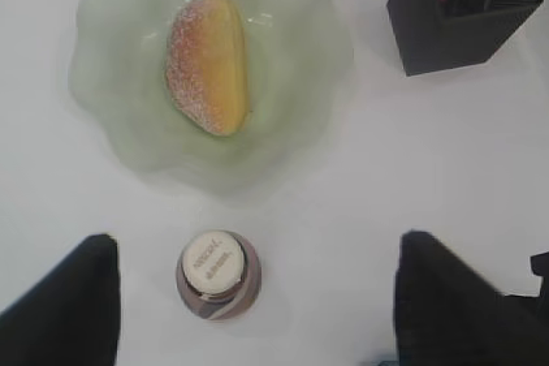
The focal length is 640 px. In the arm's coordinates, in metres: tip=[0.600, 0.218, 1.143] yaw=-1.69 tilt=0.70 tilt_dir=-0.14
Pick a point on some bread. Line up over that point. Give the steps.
Bread: at (206, 50)
Going straight down, the gripper lands at: (240, 318)
Offset right in the image: about -0.028 m
Offset up in the image: about 0.192 m
Image right, in the arm's axes = (cos(yaw), sin(yaw)) = (cos(-1.69), sin(-1.69)) = (-0.119, -0.993)
Image up, in the arm's axes = (-sin(yaw), cos(yaw)) = (0.993, -0.119)
Move = offset right * image right + offset up * image up = -0.028 * (-0.119, -0.993) + 0.192 * (0.993, -0.119) = (0.194, 0.005) m
New position = tip + move = (0.600, 0.218) + (0.194, 0.005) = (0.794, 0.223) m
Distance to move = sqrt(0.194^2 + 0.005^2) = 0.194 m
Lined up to begin with (within 0.02 m)? 0.194 >= 0.02, so no
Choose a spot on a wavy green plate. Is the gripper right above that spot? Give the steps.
Wavy green plate: at (298, 41)
Going straight down, the gripper lands at: (240, 318)
Offset right in the image: about 0.048 m
Offset up in the image: about 0.222 m
Image right, in the arm's axes = (cos(yaw), sin(yaw)) = (cos(-1.69), sin(-1.69)) = (-0.119, -0.993)
Image up, in the arm's axes = (-sin(yaw), cos(yaw)) = (0.993, -0.119)
Move = offset right * image right + offset up * image up = 0.048 * (-0.119, -0.993) + 0.222 * (0.993, -0.119) = (0.215, -0.074) m
New position = tip + move = (0.600, 0.218) + (0.215, -0.074) = (0.815, 0.144) m
Distance to move = sqrt(0.215^2 + (-0.074)^2) = 0.227 m
Lined up (within 0.02 m)? 0.227 >= 0.02, so no
